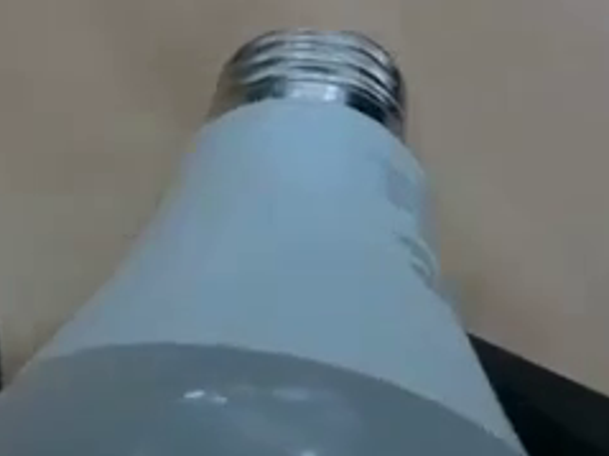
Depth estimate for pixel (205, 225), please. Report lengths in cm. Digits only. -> 8.5
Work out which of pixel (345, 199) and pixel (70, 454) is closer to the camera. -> pixel (70, 454)
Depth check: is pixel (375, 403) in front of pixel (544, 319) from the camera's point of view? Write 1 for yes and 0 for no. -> 1
